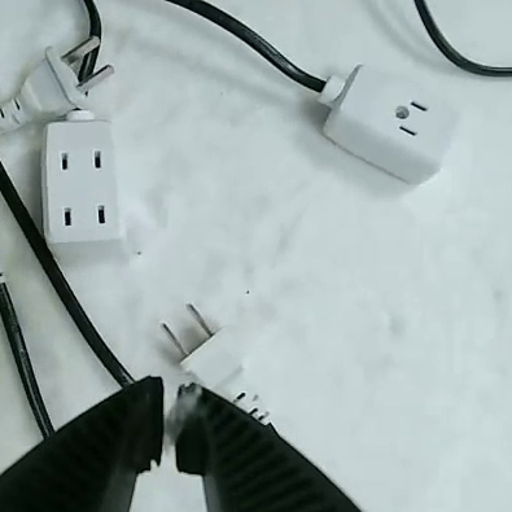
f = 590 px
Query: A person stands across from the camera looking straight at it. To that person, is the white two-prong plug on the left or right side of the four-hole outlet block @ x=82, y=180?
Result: left
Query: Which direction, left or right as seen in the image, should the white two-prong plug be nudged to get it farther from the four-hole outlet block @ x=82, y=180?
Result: right
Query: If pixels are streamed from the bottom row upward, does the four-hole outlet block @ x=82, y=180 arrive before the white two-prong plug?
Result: no
